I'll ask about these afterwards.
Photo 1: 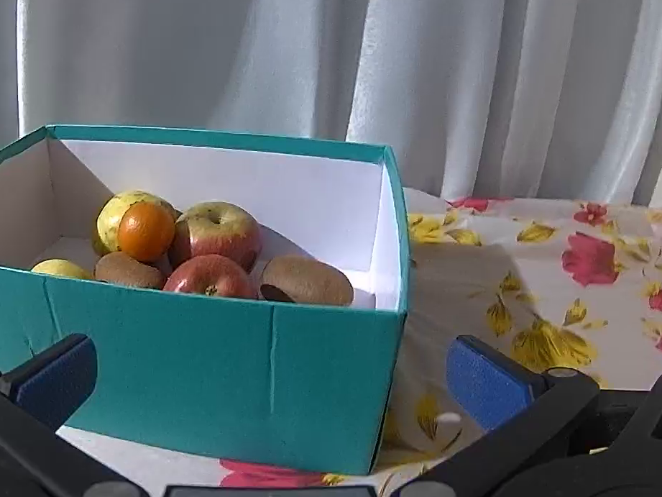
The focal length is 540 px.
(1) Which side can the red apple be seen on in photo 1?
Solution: left
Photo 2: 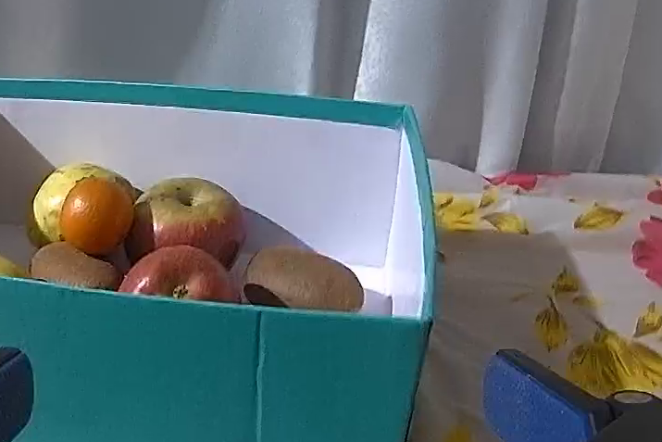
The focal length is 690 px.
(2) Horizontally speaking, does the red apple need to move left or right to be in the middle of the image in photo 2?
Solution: right
